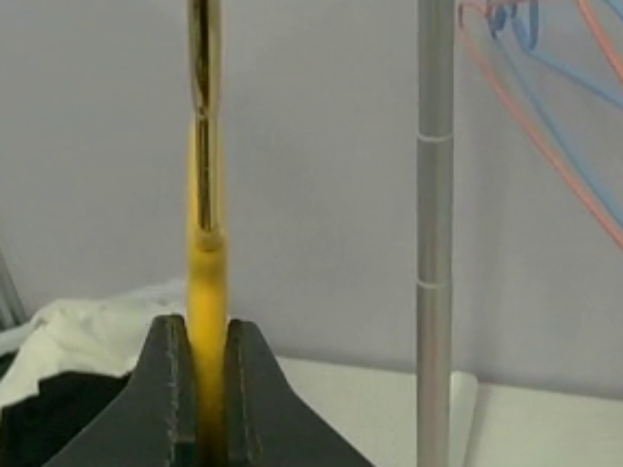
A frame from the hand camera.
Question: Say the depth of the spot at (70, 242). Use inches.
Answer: around 38.4 in

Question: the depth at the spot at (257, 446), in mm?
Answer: around 89 mm

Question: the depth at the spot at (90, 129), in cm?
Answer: around 87.4 cm

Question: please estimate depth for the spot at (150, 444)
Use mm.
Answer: around 89 mm

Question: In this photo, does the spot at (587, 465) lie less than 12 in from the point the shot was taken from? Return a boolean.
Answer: false

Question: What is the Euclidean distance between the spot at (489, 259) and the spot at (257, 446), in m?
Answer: around 0.719 m

